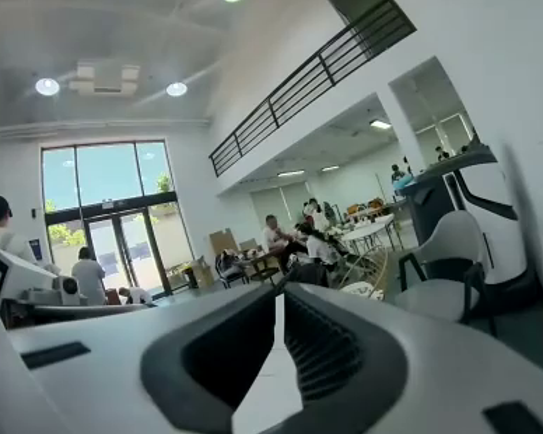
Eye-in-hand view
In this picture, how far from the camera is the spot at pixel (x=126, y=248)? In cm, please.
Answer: 476.1 centimetres
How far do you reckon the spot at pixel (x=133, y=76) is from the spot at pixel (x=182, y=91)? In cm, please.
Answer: 124.4 centimetres
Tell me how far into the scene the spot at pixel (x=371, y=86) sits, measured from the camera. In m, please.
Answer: 2.428 metres
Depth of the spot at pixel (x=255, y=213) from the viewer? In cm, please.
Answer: 671.7 centimetres
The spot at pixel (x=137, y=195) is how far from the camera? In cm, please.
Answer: 506.2 centimetres
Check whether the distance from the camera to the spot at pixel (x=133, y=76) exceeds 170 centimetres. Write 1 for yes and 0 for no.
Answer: 1
